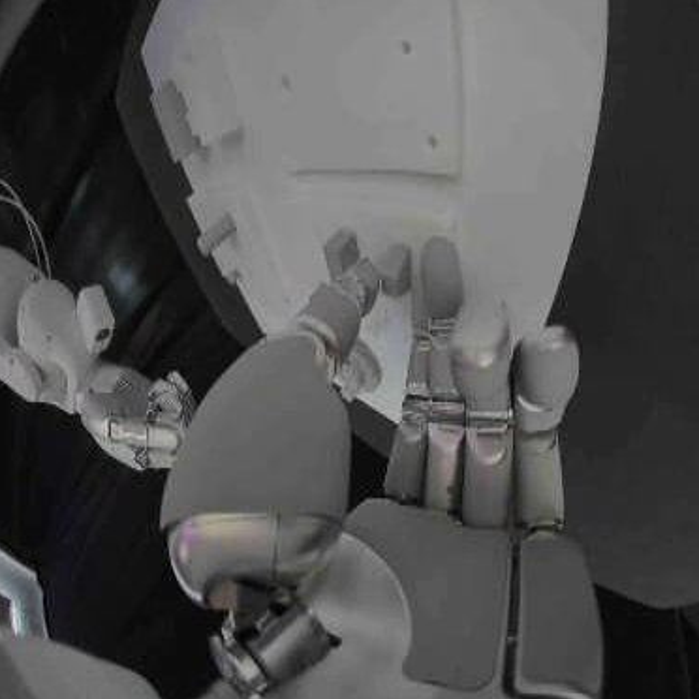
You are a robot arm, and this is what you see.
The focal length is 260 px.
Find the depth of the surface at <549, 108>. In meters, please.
about 0.052 meters
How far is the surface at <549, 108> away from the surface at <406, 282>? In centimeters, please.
about 8.6 centimeters
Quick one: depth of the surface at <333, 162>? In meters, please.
about 0.116 meters
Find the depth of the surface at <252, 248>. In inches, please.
about 8.8 inches
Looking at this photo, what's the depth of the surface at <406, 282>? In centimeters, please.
about 12.1 centimeters
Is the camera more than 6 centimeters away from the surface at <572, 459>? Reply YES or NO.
YES
